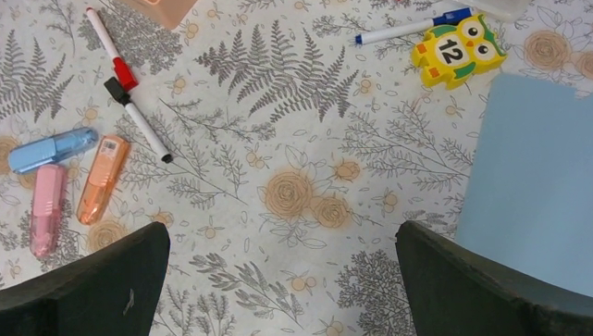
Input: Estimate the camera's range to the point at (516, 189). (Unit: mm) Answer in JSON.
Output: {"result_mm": 339}
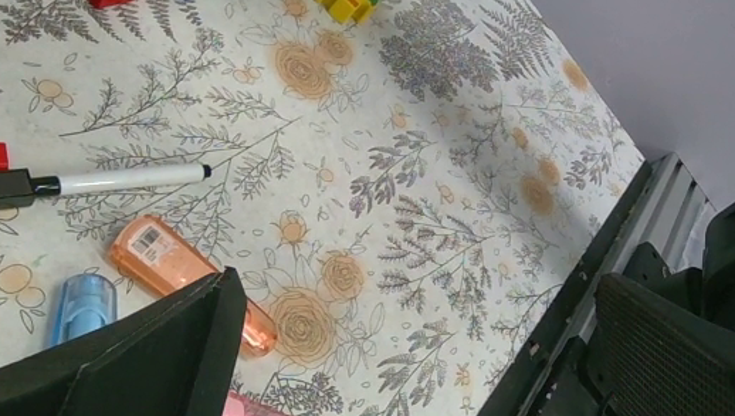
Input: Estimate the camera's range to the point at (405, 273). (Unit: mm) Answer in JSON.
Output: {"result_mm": 376}
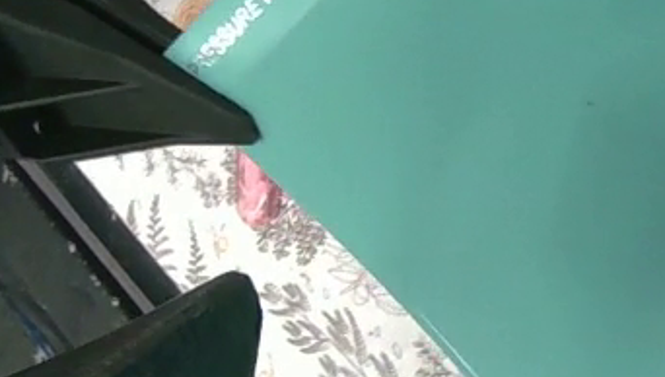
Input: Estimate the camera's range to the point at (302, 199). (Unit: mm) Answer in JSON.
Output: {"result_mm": 269}
